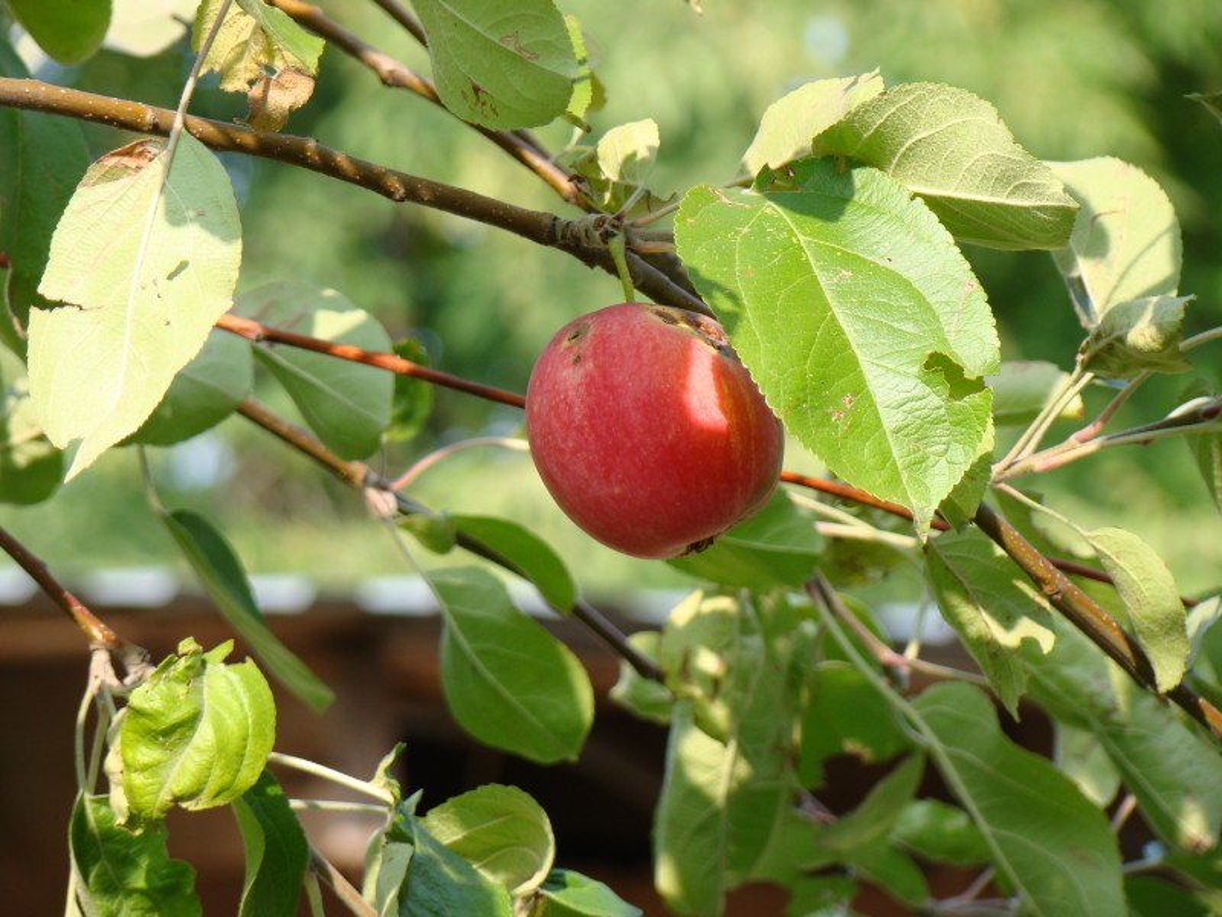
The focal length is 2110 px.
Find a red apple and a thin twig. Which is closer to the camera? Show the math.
Red apple: at (651, 428), depth ~ 48.7 cm
Thin twig: at (367, 359), depth ~ 54.1 cm
Depths: 48.7 < 54.1
Closer: red apple
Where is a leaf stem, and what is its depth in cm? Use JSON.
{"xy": [332, 775], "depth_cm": 47.7}
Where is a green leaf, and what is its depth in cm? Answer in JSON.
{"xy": [853, 323], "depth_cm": 44.2}
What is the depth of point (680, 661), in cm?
63.8
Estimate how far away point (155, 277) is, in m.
0.452
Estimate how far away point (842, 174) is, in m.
0.466
